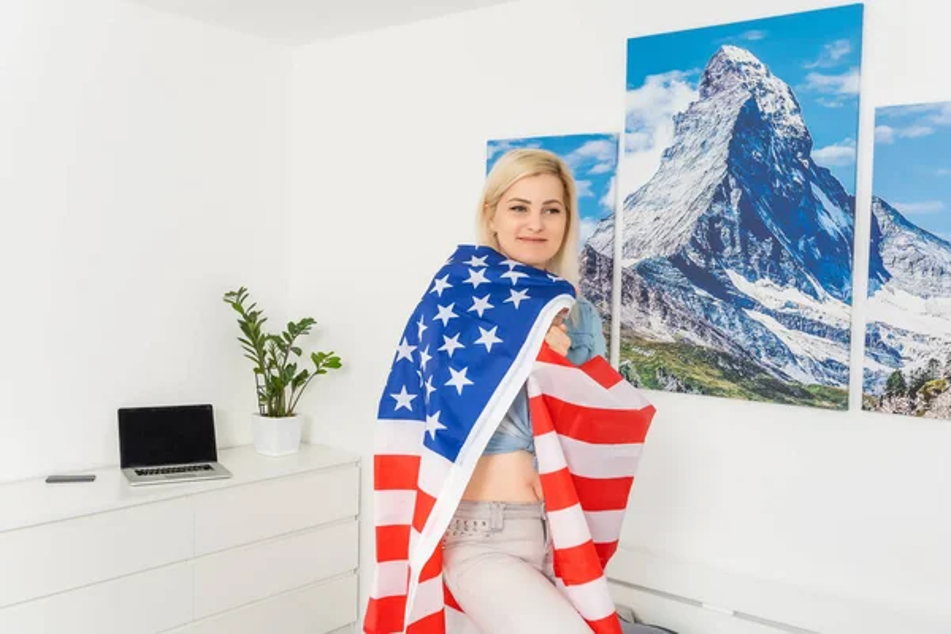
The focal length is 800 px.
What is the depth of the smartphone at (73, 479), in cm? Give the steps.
Edge pixels: (45, 479), (95, 478)
Actual size across the view ≈ 17.0 cm
Size in pixels = √((95 − 45)² + (479 − 478)²) = 50 px
Distance from the camera = focal length × actual size ÷ size in pixels = 800 × 17.0 ÷ 50 = 272.0 cm
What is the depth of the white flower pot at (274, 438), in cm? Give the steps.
Edge pixels: (253, 435), (301, 435)
Actual size across the view ≈ 19.3 cm
Size in pixels = 301 − 253 = 48 px
Distance from the camera = focal length × actual size ÷ size in pixels = 800 × 19.3 ÷ 48 = 321.7 cm
